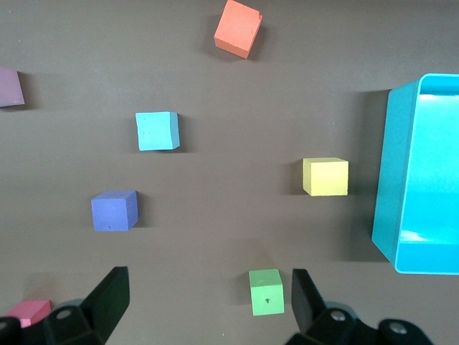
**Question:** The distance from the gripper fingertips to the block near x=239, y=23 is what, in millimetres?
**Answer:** 400 millimeters

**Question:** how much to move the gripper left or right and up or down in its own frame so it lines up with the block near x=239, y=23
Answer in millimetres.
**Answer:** right 27 millimeters / up 262 millimeters

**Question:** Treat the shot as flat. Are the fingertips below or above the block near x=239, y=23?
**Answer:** below

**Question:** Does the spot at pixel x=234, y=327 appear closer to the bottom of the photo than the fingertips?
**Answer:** yes

